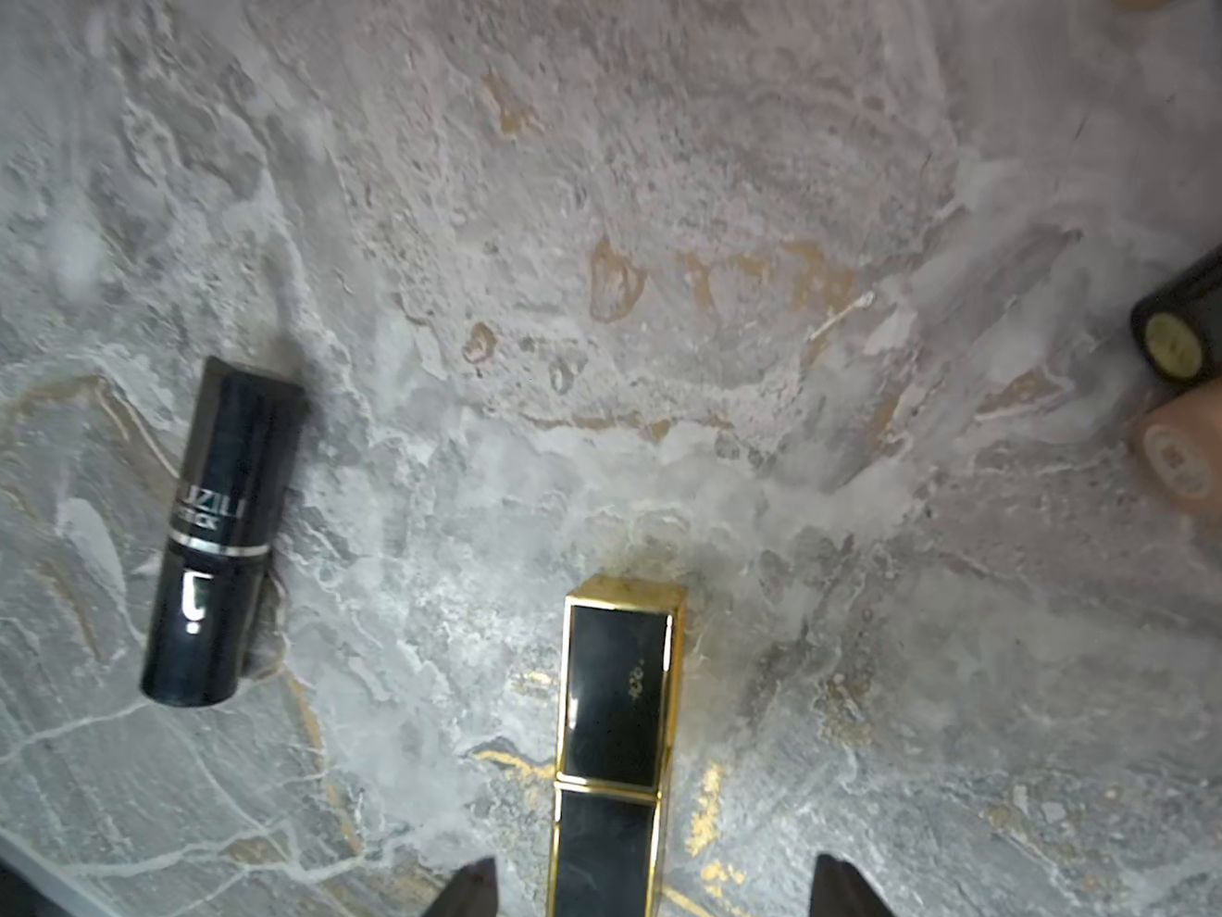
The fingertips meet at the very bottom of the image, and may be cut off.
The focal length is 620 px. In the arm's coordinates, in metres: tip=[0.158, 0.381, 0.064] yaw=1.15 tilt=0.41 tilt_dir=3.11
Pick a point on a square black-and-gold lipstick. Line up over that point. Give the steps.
Square black-and-gold lipstick: at (620, 770)
Spot straight below the gripper: (719, 761)
Gap right in the image ≈ -0.018 m
Gap up in the image ≈ 0.006 m
Image right, in the arm's axes = (cos(yaw), sin(yaw)) = (cos(1.15), sin(1.15)) = (0.408, 0.913)
Image up, in the arm's axes = (-sin(yaw), cos(yaw)) = (-0.913, 0.408)
Move = gap right * image right + gap up * image up = -0.018 * (0.408, 0.913) + 0.006 * (-0.913, 0.408) = (-0.013, -0.014) m
New position = tip + move = (0.158, 0.381) + (-0.013, -0.014) = (0.145, 0.367) m
Length of the move = sqrt((-0.013)^2 + (-0.014)^2) = 0.019 m
Lined up before moving (within 0.02 m)? 0.019 < 0.02, so yes
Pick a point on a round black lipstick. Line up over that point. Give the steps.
Round black lipstick: at (220, 529)
Spot straight below the gripper: (719, 761)
Gap right in the image ≈ -0.111 m
Gap up in the image ≈ 0.050 m
Image right, in the arm's axes = (cos(yaw), sin(yaw)) = (cos(1.15), sin(1.15)) = (0.408, 0.913)
Image up, in the arm's axes = (-sin(yaw), cos(yaw)) = (-0.913, 0.408)
Move = gap right * image right + gap up * image up = -0.111 * (0.408, 0.913) + 0.050 * (-0.913, 0.408) = (-0.091, -0.081) m
New position = tip + move = (0.158, 0.381) + (-0.091, -0.081) = (0.067, 0.300) m
Length of the move = sqrt((-0.091)^2 + (-0.081)^2) = 0.122 m
Lined up before moving (within 0.02 m)? 0.122 >= 0.02, so no
